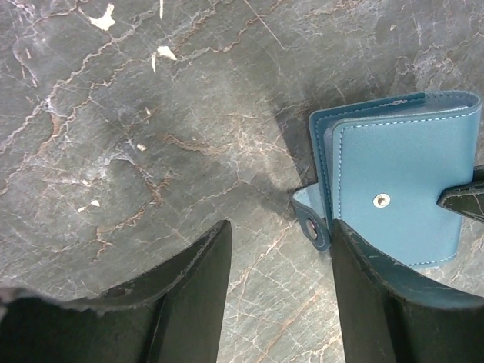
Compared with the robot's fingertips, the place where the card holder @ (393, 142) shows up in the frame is higher.
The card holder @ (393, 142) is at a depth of 6.0 inches.
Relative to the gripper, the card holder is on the right.
